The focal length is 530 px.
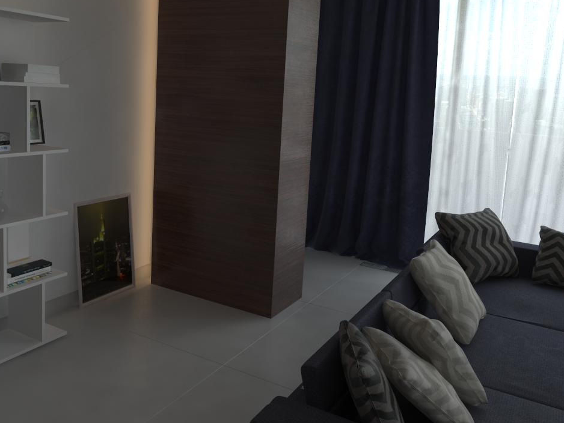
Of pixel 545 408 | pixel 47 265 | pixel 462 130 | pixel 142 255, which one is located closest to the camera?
pixel 545 408

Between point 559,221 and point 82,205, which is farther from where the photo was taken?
point 559,221

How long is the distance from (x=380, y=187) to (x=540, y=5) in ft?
6.37

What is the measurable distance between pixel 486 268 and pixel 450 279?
90 cm

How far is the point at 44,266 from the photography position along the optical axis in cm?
300

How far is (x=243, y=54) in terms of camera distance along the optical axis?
3345 millimetres

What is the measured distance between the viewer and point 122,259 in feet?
12.6

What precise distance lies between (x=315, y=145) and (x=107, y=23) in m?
2.25

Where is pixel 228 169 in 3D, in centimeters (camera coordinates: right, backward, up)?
(-36, -355, 28)

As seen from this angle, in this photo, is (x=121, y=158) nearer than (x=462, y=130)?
Yes

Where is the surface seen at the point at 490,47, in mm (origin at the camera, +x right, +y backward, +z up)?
(1662, -4148, 1308)

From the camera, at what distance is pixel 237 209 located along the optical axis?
140 inches

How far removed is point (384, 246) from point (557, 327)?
6.58 ft

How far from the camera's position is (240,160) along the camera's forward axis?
3489 mm

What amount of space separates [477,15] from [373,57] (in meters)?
0.91

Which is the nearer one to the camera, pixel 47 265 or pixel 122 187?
pixel 47 265

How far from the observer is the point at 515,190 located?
433cm

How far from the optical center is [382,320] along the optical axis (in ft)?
7.69

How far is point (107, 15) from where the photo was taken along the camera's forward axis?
11.1 ft

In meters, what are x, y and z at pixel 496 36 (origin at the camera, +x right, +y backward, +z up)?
(1.72, -4.18, 1.40)

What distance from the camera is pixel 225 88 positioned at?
3451 millimetres

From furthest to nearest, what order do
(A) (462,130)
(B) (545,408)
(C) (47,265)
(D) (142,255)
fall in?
(A) (462,130)
(D) (142,255)
(C) (47,265)
(B) (545,408)

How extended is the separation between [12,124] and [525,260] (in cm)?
336
